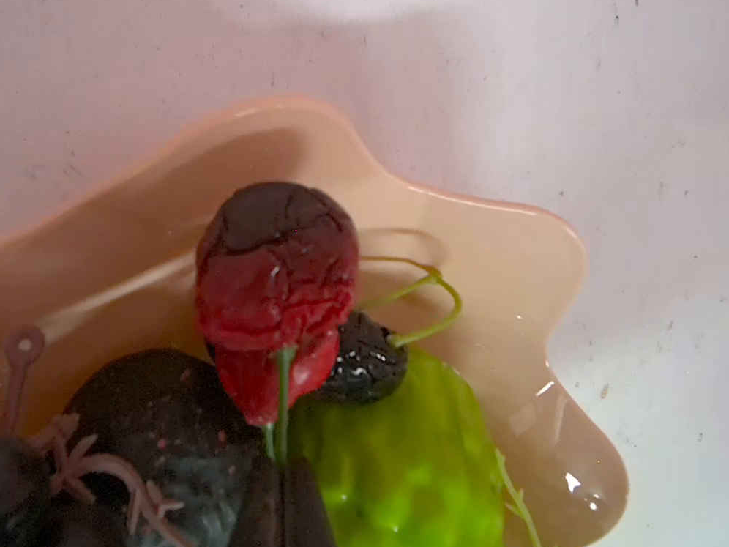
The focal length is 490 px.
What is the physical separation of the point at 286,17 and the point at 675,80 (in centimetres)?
23.1

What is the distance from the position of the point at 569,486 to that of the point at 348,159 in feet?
0.476

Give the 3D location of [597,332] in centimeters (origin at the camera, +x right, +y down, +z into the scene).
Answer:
(12.1, 2.7, 29.8)

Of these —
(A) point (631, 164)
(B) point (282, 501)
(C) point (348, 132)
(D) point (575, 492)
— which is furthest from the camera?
(A) point (631, 164)

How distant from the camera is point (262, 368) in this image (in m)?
0.099

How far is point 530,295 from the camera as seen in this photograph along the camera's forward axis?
0.533 ft

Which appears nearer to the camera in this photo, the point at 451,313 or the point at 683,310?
the point at 451,313

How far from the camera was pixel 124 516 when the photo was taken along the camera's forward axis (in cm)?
9.7

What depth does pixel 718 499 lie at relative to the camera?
1.421 feet

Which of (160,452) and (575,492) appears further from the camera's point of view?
(575,492)

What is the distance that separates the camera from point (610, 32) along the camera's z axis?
0.248 m

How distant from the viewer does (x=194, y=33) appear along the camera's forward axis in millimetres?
136

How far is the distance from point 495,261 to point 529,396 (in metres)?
0.060

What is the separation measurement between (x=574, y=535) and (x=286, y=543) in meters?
0.156

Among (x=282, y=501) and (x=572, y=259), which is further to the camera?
(x=572, y=259)

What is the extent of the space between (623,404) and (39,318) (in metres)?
0.322

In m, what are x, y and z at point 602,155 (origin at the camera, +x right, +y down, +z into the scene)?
(0.115, -0.057, 0.265)

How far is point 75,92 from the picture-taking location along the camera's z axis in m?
0.120

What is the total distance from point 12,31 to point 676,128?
12.58 inches

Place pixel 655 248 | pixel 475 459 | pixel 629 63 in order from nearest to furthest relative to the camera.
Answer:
pixel 475 459, pixel 629 63, pixel 655 248

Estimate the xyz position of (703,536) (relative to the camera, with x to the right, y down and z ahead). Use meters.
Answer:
(0.238, 0.174, 0.433)

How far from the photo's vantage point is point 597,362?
304mm

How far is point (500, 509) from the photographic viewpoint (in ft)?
0.473
